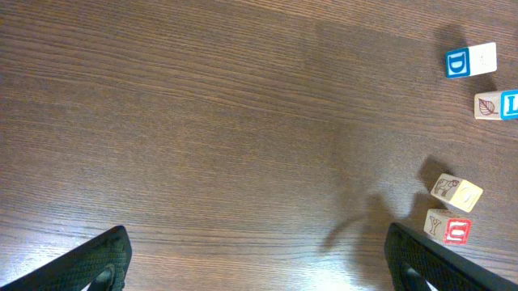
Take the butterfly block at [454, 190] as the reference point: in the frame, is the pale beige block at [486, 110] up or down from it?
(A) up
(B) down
A

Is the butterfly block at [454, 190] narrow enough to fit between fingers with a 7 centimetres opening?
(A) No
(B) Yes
B

